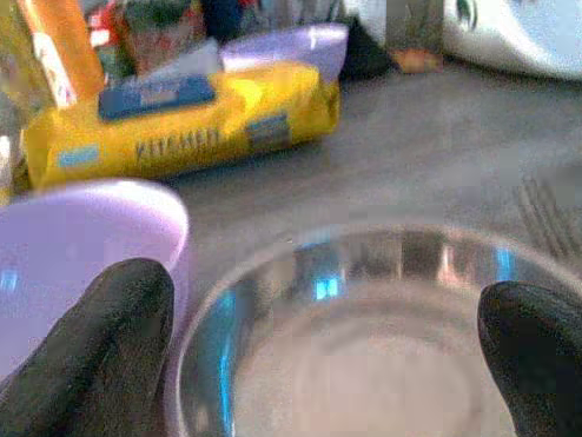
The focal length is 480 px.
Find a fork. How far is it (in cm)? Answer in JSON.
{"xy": [553, 232], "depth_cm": 24.1}
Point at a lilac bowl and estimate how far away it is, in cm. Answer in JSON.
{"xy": [319, 44], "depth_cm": 49.5}
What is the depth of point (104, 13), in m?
0.478
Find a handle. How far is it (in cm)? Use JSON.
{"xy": [54, 411], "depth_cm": 5.8}
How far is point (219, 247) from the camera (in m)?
0.280
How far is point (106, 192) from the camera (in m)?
0.221
